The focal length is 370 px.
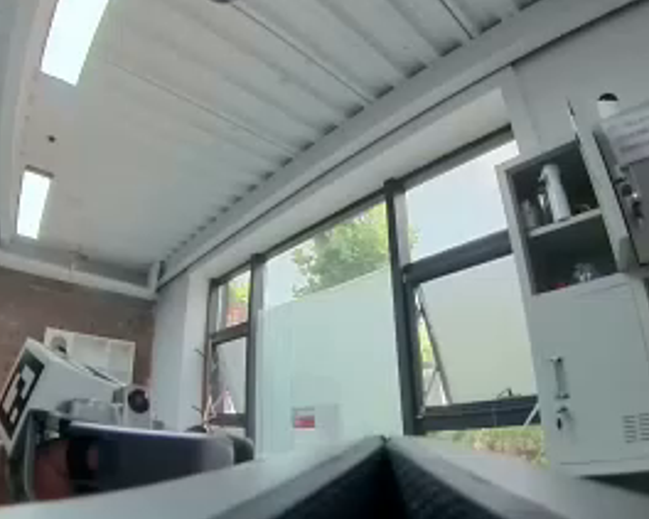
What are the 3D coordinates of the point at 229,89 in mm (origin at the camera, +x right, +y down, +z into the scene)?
(-588, -1006, 2150)

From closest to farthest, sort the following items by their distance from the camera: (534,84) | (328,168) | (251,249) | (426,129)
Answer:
(534,84) < (426,129) < (328,168) < (251,249)

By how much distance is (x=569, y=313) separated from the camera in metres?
0.83

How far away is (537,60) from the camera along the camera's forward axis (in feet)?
5.07

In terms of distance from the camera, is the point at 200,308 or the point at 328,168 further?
the point at 200,308

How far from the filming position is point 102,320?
4.11 meters

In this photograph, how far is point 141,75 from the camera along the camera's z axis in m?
2.00

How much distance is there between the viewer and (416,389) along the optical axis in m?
1.96

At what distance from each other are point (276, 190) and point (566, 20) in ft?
7.20

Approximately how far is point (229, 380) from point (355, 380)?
170.7 cm

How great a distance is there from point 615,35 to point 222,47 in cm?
197.7

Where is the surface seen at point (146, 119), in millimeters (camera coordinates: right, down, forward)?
(-1190, -906, 2339)

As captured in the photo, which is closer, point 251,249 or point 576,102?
point 576,102

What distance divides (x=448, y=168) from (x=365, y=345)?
4.106 feet

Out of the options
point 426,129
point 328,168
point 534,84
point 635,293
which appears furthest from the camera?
point 328,168

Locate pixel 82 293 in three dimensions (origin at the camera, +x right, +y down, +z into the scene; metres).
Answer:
(-2.782, 0.381, 4.045)

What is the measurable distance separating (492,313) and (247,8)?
1983 mm

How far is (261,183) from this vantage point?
10.044 feet

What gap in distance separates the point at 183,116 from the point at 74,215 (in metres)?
1.90

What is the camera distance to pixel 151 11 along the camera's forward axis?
1.64 metres

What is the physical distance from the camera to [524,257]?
3.206 ft

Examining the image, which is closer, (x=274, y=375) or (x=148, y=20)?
(x=148, y=20)

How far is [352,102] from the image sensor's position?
88.05 inches
